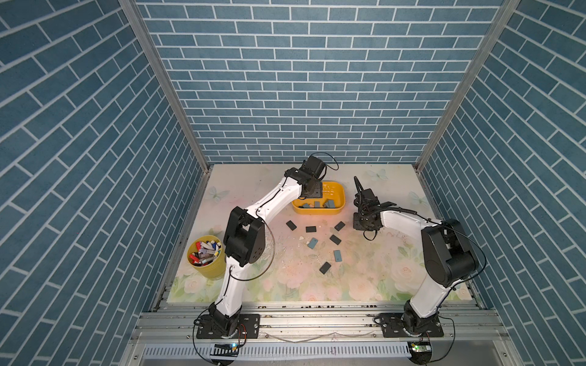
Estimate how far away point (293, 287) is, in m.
0.83
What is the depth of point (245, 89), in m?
0.93
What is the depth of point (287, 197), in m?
0.63
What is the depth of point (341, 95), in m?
0.95
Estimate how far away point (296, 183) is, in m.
0.66
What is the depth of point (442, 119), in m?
1.04
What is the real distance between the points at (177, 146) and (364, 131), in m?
0.87
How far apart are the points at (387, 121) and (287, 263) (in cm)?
78.0
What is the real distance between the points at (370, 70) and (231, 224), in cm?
76.9
